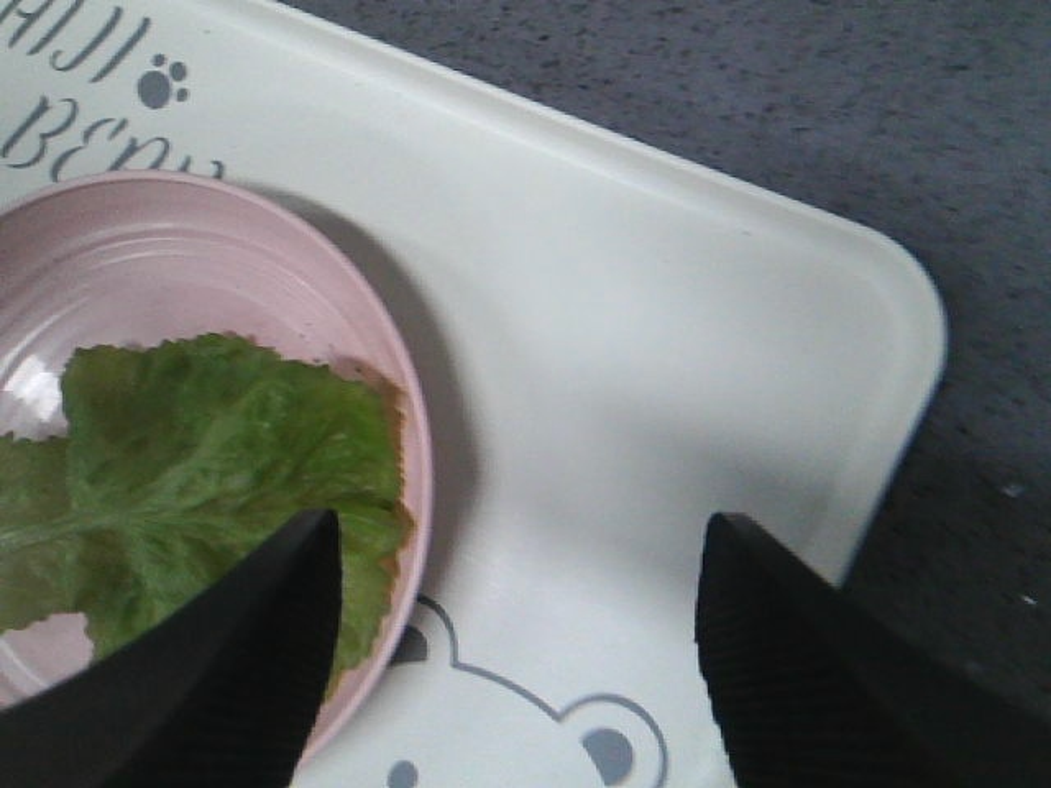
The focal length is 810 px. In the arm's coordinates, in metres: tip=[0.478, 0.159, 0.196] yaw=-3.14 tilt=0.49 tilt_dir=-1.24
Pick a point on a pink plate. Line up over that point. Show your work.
Pink plate: at (122, 258)
Spot straight below the gripper: (588, 508)
Gap right in the image: about -0.161 m
Gap up in the image: about 0.079 m
Image right, in the arm's axes = (cos(yaw), sin(yaw)) = (cos(-3.14), sin(-3.14)) = (-1.000, -0.002)
Image up, in the arm's axes = (-sin(yaw), cos(yaw)) = (0.002, -1.000)
Move = gap right * image right + gap up * image up = -0.161 * (-1.000, -0.002) + 0.079 * (0.002, -1.000) = (0.161, -0.079) m
Goal = tip + move = (0.478, 0.159) + (0.161, -0.079) = (0.639, 0.080) m
Distance to move = sqrt(0.161^2 + (-0.079)^2) = 0.179 m
Lined up to begin with (within 0.02 m)? 0.179 >= 0.02, so no
